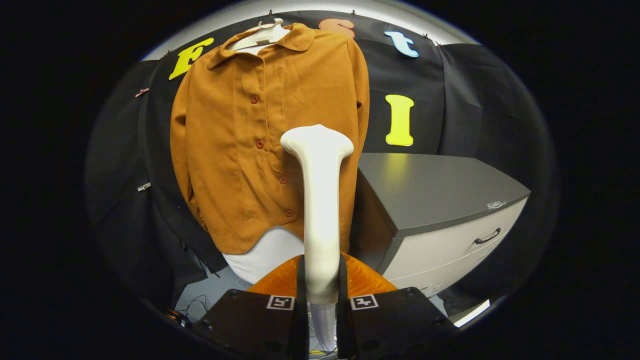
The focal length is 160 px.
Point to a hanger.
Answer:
(262, 35)

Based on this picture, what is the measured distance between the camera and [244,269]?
370mm

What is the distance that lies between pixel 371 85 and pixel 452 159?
51.9 centimetres

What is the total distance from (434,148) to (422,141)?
117 mm

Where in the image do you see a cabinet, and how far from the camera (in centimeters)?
(440, 200), 18.9 centimeters

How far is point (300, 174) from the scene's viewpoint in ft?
0.947

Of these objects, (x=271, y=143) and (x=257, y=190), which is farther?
(x=257, y=190)

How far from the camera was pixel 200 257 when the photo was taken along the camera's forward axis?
0.929 metres

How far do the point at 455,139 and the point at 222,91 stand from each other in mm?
1079

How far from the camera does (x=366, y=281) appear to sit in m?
0.089

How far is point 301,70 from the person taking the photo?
0.217m

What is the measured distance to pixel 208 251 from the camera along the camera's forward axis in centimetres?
91.5

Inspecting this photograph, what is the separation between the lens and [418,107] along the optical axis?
661mm

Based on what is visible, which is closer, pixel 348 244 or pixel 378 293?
pixel 378 293

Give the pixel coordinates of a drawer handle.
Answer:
(487, 236)

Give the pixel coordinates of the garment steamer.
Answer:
[318,200]

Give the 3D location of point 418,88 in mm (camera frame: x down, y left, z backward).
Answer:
(-602, -503, -604)

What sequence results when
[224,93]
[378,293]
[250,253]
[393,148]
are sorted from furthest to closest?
[393,148], [250,253], [224,93], [378,293]

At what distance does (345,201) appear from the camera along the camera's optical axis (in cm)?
30.6

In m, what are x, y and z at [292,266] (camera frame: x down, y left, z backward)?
(0.072, 0.025, -0.114)

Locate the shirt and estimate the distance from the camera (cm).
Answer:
[240, 150], 27.0 cm

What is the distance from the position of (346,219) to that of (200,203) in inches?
12.99
